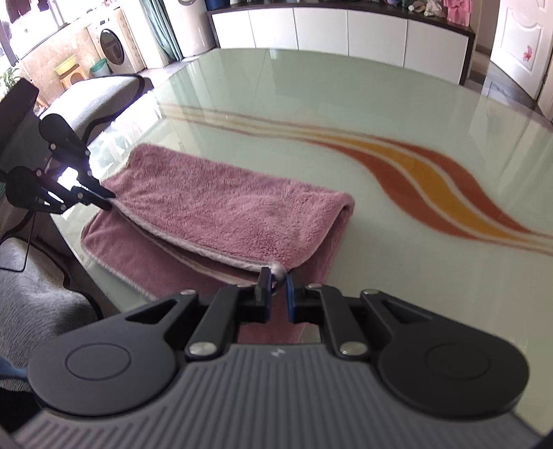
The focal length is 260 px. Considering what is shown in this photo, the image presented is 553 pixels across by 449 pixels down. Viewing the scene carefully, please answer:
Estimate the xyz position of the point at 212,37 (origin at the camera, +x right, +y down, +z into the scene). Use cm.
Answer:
(-64.1, -161.4, 188.5)

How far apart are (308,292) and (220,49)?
83.3 centimetres

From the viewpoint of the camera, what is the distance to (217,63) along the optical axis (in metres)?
0.61

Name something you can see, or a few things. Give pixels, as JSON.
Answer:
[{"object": "pale glass worktop", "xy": [397, 103]}]

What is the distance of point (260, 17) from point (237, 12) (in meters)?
0.22

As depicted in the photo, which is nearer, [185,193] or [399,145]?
[185,193]

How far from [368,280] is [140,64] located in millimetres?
2971

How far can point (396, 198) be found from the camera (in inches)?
11.10

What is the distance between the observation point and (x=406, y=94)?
40.8 cm

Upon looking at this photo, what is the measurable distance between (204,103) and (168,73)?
1979 mm

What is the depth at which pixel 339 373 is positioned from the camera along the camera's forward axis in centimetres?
5.1

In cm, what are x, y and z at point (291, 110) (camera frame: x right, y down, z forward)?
(1.4, -17.5, 41.0)

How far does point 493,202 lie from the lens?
25.6 cm

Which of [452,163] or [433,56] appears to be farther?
[433,56]

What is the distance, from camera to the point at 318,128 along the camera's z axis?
37.3cm

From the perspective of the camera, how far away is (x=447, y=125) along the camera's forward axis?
1.142 feet

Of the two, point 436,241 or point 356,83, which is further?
point 356,83

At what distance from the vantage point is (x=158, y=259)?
272mm
